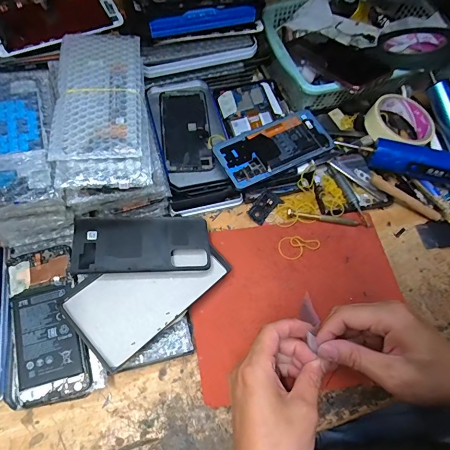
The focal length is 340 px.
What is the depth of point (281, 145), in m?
0.450
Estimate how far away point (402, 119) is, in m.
0.466
